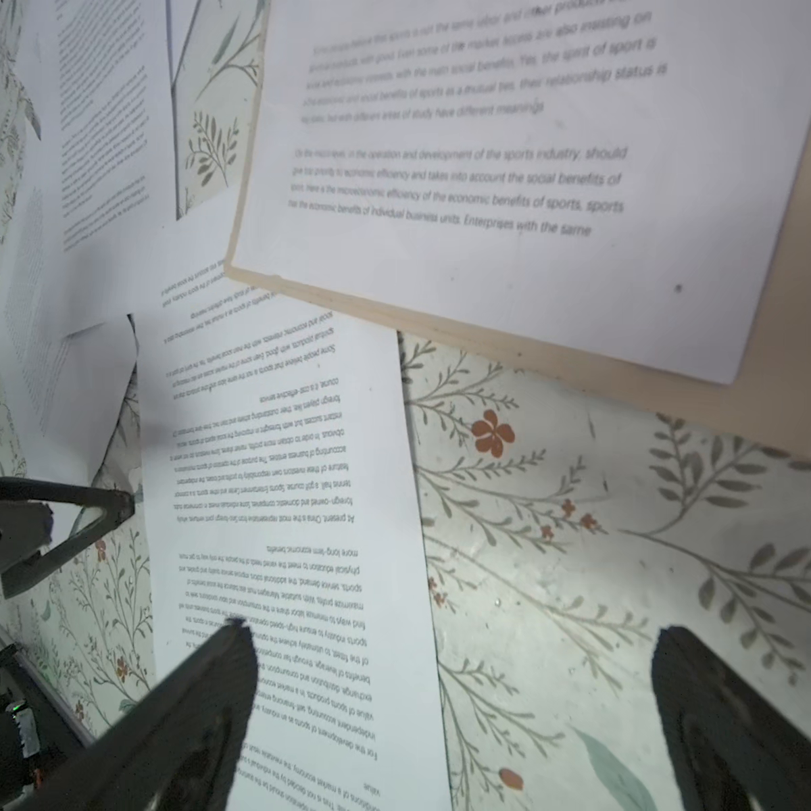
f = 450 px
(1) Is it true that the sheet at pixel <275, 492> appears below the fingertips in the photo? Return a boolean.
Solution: false
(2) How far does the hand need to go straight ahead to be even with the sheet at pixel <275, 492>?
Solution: ~4.1 inches
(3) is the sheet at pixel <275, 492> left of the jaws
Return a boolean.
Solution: true
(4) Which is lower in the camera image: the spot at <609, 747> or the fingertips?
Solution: the spot at <609, 747>
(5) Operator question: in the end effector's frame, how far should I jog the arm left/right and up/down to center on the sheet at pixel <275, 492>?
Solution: left 3.1 inches; down 1.7 inches
